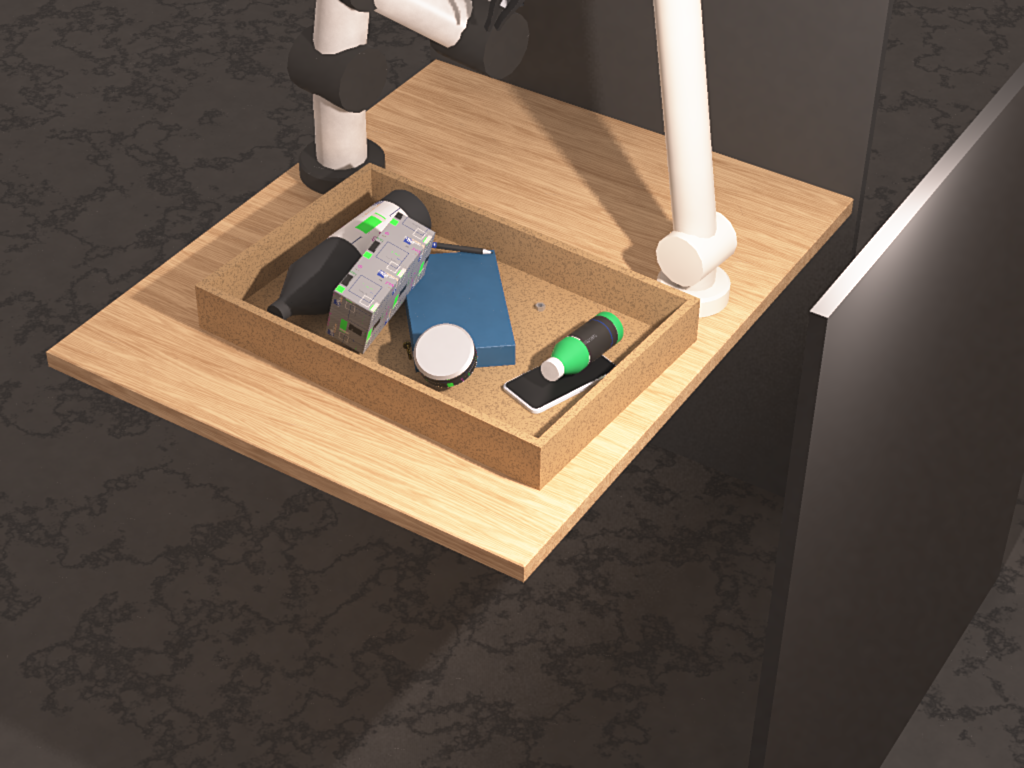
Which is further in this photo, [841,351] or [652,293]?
[652,293]

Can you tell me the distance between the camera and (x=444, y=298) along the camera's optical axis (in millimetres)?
2838

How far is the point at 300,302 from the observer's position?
279.9 cm

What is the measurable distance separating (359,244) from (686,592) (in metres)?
0.92

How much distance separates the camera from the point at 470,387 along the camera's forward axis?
2.74m

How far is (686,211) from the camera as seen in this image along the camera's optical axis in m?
2.79

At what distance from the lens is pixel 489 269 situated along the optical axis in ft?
9.50

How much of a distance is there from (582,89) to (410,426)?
88.3 cm

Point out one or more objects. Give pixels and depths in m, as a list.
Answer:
- phone (557,390): 2.722 m
- box (464,304): 2.827 m

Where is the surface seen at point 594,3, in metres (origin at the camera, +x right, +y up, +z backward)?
(0.135, 0.620, -3.194)

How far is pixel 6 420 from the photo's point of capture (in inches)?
145.91

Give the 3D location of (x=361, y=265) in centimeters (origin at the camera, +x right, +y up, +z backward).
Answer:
(-21.0, 16.6, -274.0)

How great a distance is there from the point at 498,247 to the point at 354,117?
1.061 feet

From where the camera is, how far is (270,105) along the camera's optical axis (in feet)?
15.10

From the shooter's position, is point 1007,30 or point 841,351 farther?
point 1007,30

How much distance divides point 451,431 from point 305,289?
0.34 m

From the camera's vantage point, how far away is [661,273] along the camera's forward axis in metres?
2.90

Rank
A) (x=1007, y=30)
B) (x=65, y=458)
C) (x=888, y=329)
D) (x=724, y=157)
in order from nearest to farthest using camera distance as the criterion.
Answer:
(x=888, y=329), (x=724, y=157), (x=65, y=458), (x=1007, y=30)
